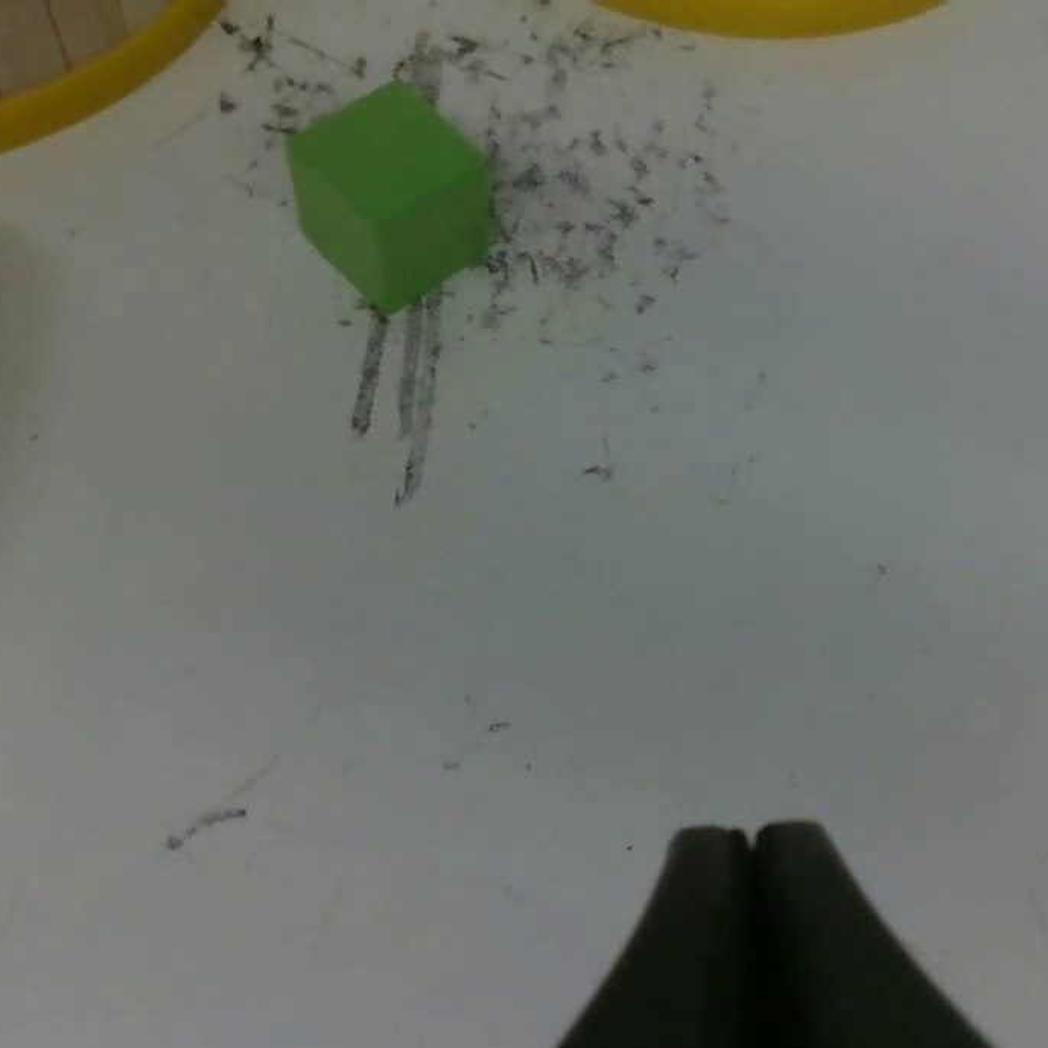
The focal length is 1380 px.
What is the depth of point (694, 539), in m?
0.33
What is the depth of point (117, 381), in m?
0.33
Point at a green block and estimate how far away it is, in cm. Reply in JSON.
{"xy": [391, 172], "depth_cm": 32.3}
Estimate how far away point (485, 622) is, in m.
0.31
